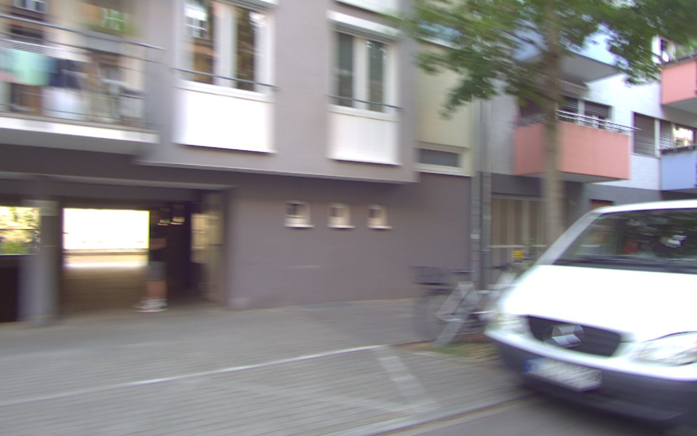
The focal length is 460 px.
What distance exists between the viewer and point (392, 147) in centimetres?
905

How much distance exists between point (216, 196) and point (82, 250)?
66.9 feet

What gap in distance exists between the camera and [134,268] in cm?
1535

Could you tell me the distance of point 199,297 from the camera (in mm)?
9265

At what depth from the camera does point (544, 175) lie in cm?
660

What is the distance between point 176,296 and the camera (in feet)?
30.2

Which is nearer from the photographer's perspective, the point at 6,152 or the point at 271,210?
the point at 6,152

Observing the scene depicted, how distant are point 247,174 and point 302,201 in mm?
1166

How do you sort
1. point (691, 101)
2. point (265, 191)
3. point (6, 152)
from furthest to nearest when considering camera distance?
1. point (691, 101)
2. point (265, 191)
3. point (6, 152)

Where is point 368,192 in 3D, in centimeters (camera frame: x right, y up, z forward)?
(39, 50, 928)

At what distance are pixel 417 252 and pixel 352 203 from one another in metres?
1.89

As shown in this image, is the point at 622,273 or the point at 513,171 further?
the point at 513,171

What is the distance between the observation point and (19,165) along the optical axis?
6.35 meters

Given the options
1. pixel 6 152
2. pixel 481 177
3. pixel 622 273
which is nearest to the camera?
pixel 622 273

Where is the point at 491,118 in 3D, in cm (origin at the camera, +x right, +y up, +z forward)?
(347, 231, 1121)

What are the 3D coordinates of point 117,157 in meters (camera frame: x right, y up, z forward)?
(-3.51, 0.88, 6.97)

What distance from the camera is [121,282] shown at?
37.3 ft

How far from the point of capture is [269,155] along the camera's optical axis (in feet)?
25.3

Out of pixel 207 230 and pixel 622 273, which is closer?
pixel 622 273

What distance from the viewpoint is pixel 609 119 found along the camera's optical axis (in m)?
13.8

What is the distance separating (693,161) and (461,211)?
8662mm

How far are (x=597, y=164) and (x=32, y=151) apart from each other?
11.6 metres

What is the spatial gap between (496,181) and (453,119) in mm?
1892
